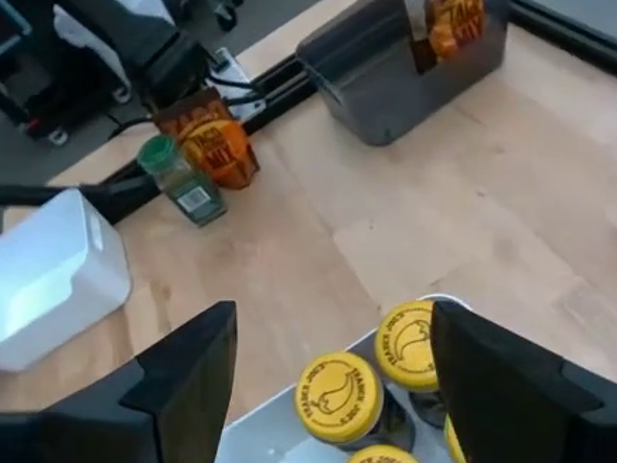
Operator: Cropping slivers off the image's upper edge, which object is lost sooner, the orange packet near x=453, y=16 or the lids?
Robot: the orange packet
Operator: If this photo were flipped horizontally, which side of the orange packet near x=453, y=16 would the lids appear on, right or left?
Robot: right
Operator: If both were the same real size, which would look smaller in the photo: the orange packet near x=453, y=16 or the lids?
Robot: the orange packet
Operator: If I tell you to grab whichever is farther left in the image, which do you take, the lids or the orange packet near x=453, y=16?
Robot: the lids
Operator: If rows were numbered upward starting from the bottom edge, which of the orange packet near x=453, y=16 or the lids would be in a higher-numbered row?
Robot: the orange packet
